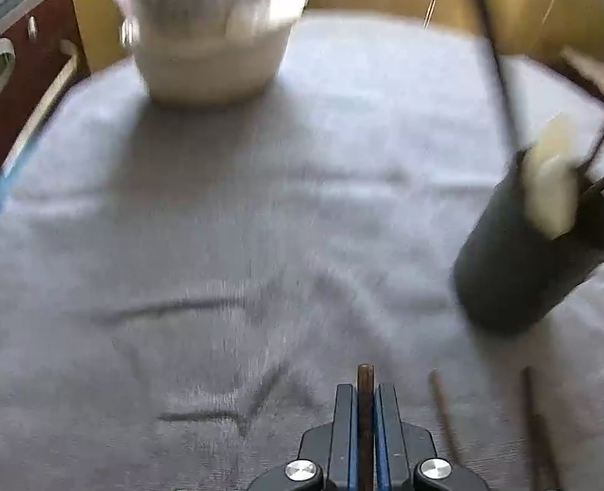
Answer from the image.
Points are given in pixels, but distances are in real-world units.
The distance of the point at (599, 169) from the point at (284, 436) is about 17.1 in.
The estimated depth of the point at (112, 199) from the camera is 11.2 in.
Comparing the point at (98, 325) and the point at (284, 436), the more distant object is the point at (98, 325).
The nearer to the camera, of the point at (599, 169) and the point at (305, 212), is the point at (305, 212).
Out of the point at (93, 312) and the point at (529, 0), the one further from the camera is the point at (529, 0).
